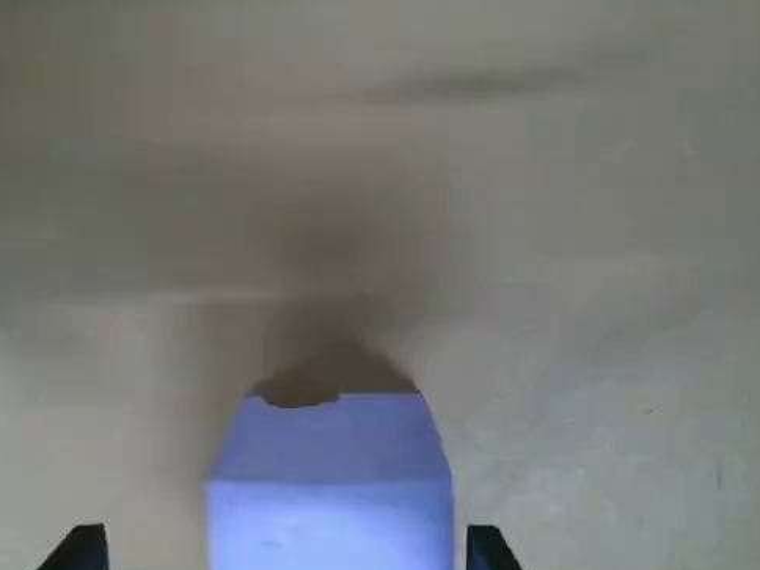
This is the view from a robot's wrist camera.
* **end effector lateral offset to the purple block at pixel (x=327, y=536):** right: 0.4 inches
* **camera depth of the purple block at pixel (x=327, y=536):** 5.4 inches
